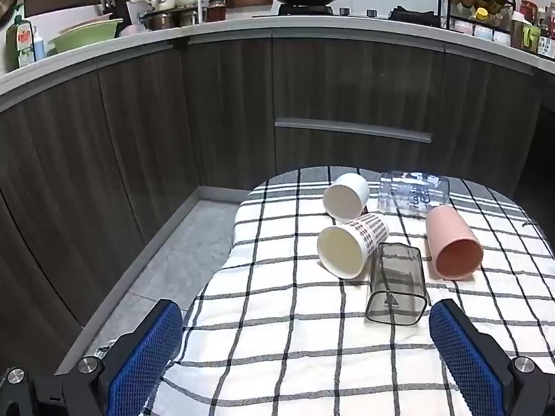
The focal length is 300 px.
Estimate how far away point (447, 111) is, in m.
0.942
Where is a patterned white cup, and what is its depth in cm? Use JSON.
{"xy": [351, 244], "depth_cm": 36.9}
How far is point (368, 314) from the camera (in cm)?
34.6
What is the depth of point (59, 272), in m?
0.604
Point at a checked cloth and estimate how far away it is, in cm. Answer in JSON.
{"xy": [309, 374], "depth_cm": 28.0}
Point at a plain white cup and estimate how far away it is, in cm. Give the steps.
Pixel: (347, 195)
Opposite edges: (330, 214), (365, 180)
Apparent size = sqrt((365 - 330)^2 + (214 - 180)^2) = 49 px
Physical size: about 8.3 cm
Depth = focal length * physical size / apparent size = 300 * 8.3 / 49 = 50.8 cm
